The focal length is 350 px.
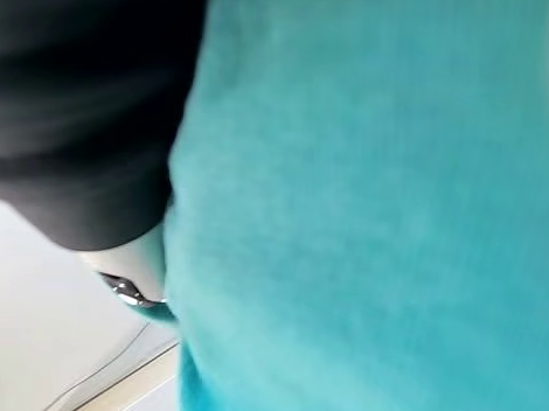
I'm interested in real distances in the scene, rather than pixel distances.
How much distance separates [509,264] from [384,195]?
2.5 cm

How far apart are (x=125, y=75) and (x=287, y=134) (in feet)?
0.104

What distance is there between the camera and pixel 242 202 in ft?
0.246

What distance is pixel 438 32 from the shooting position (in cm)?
5.6

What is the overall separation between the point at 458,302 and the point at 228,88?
0.060 metres

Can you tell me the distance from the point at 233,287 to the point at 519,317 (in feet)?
0.190

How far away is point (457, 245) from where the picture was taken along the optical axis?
6.5 centimetres

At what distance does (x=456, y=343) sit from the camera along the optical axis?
70 mm

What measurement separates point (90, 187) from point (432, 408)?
8.9cm

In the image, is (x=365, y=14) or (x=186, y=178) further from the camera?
(x=186, y=178)

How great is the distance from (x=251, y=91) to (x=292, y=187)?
0.064 ft

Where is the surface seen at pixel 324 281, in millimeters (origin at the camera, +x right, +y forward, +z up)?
(11, 75, -16)

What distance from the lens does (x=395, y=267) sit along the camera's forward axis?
0.231 ft

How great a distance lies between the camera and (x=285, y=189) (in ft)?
0.232

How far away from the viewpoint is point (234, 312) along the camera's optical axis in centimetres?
8.5

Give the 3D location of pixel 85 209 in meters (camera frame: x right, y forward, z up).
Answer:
(-0.046, 0.085, -0.001)

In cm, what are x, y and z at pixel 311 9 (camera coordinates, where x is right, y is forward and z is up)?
(0.6, 5.9, 3.2)

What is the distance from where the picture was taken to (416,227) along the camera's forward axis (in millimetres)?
66

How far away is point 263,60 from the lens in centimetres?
6.4

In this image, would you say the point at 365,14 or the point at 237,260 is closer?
the point at 365,14
